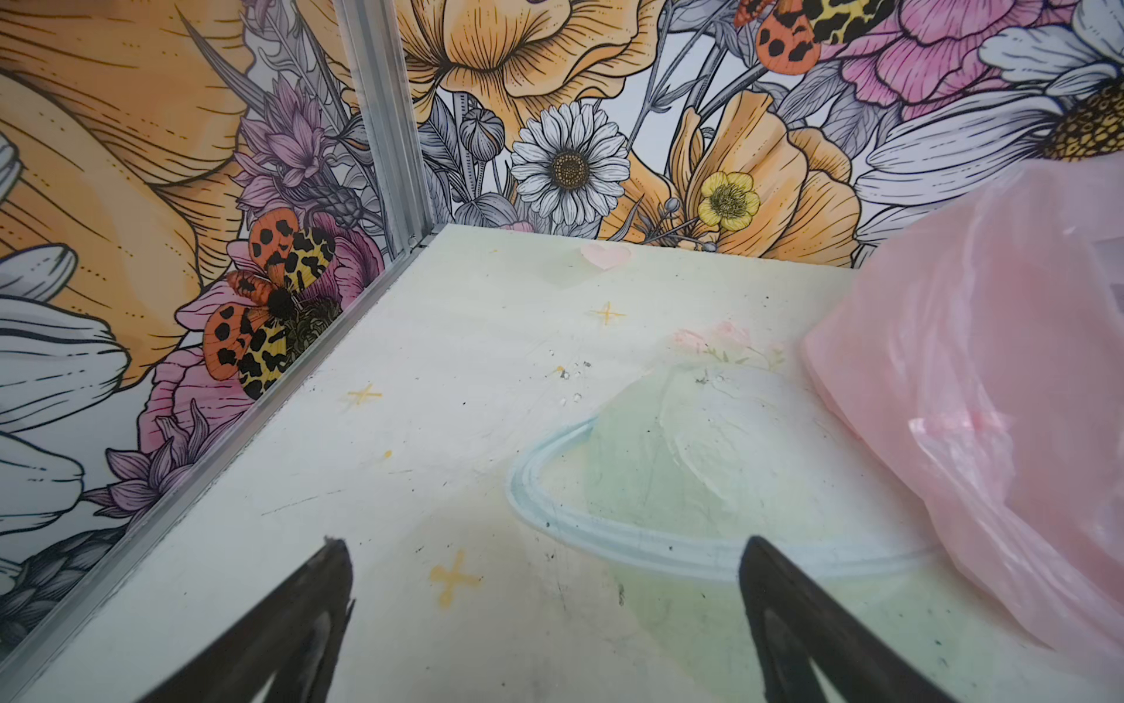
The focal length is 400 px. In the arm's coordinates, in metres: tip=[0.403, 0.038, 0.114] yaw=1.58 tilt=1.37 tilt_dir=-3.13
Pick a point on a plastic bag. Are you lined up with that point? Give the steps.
Plastic bag: at (966, 357)
Where the gripper would land if it went straight down: (545, 691)
Offset right in the picture ~ 0.187 m
Offset up in the picture ~ 0.088 m
Picture right, in the arm's axes = (cos(yaw), sin(yaw)) = (cos(1.58), sin(1.58)) = (-0.009, 1.000)
Picture up, in the arm's axes = (-sin(yaw), cos(yaw)) = (-1.000, -0.009)
Move = offset right * picture right + offset up * picture up = 0.187 * (-0.009, 1.000) + 0.088 * (-1.000, -0.009) = (-0.090, 0.186) m
New position = tip + move = (0.403, 0.038) + (-0.090, 0.186) = (0.313, 0.224) m
Distance to move = sqrt((-0.090)**2 + 0.186**2) = 0.207 m
Lined up (within 0.02 m)? 0.207 >= 0.02, so no
